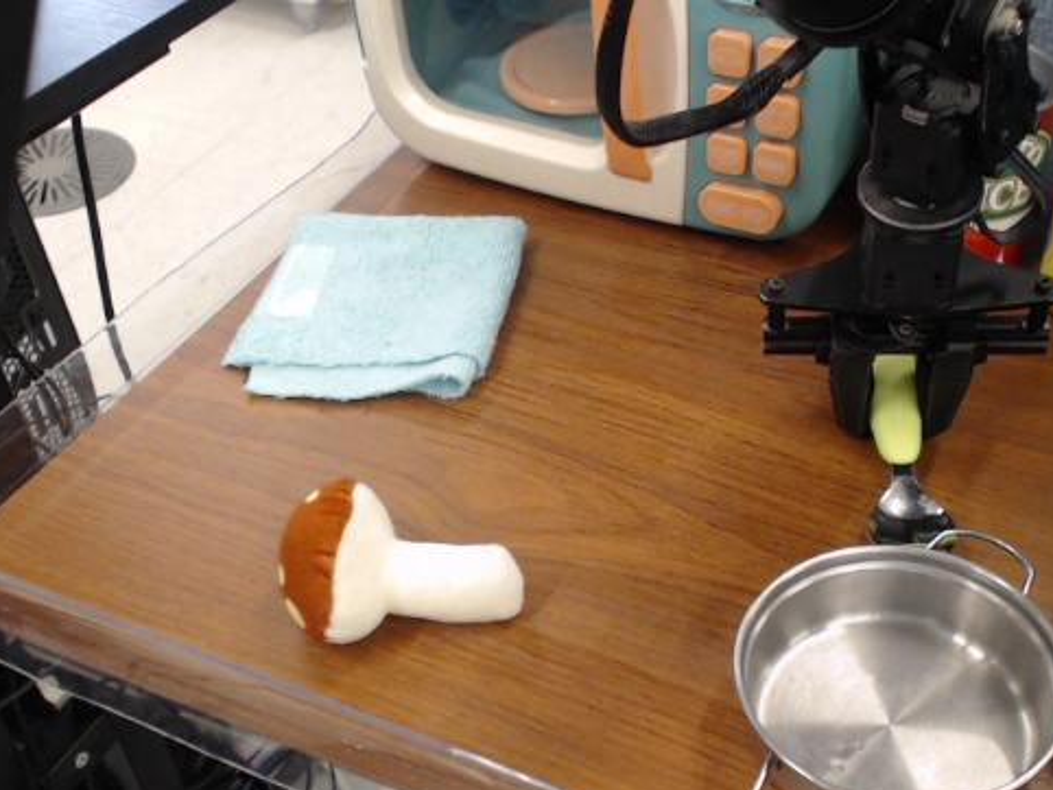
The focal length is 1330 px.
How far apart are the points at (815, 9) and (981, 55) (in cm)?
8.0
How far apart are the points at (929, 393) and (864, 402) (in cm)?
3.1
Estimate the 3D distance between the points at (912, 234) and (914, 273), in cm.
2.6
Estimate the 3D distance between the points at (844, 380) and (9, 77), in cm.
36.6
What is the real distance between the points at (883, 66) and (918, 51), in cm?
7.3
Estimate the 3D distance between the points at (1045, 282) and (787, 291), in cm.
8.9
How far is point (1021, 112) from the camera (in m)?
0.407
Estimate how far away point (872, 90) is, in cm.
40.9
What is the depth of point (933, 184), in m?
0.409
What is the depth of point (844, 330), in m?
0.471
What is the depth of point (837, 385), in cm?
48.2
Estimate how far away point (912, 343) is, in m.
0.477
